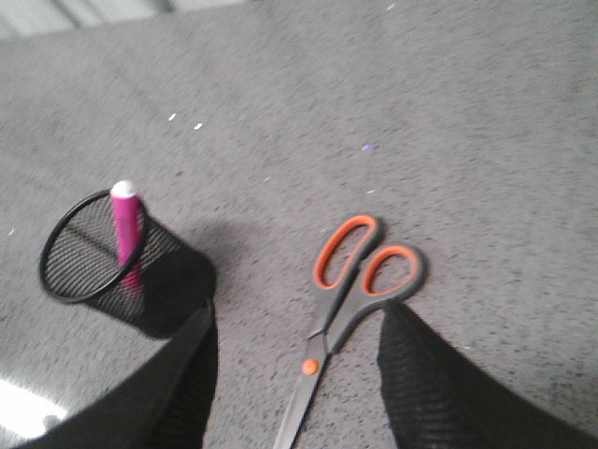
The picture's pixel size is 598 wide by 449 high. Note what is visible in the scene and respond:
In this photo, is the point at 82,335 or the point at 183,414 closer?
the point at 183,414

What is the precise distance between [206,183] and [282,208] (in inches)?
3.76

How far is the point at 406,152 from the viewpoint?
1.234 feet

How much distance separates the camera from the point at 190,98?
529 millimetres

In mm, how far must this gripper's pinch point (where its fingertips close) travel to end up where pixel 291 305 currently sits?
227

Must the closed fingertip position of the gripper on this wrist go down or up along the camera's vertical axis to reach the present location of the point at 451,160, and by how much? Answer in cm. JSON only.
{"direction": "up", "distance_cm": 7.4}

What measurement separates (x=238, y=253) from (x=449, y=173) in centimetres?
18.2

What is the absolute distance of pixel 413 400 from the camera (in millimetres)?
90

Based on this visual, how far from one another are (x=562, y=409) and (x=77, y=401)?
0.344m

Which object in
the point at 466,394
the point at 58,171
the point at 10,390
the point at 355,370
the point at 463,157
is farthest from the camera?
the point at 58,171

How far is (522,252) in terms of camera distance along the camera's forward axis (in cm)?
30.0

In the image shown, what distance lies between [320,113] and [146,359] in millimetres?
264

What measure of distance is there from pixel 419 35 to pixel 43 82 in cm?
55.5

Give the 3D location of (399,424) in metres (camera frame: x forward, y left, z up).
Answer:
(0.100, -0.021, -0.046)

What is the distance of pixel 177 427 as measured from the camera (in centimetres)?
7.8

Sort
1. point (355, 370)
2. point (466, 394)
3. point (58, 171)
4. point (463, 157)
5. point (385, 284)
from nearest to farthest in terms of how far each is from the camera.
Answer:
point (466, 394)
point (355, 370)
point (385, 284)
point (463, 157)
point (58, 171)

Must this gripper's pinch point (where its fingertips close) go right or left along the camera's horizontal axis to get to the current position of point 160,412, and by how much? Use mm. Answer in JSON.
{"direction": "left", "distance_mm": 22}

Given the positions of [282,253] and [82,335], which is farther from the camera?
[82,335]

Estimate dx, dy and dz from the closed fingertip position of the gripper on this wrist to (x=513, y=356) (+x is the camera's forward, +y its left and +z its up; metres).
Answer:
(0.153, -0.123, -0.051)

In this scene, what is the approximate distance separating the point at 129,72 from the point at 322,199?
1.248 feet

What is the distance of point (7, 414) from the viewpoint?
1.270 ft

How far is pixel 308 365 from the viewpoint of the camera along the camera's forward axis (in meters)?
0.305

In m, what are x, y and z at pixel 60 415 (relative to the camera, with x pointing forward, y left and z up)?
(0.367, 0.193, -0.160)

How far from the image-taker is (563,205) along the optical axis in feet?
1.004

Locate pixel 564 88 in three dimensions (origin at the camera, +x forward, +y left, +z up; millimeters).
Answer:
(353, -200, 96)

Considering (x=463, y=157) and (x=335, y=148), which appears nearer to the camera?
(x=463, y=157)

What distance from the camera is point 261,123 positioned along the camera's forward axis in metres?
0.462
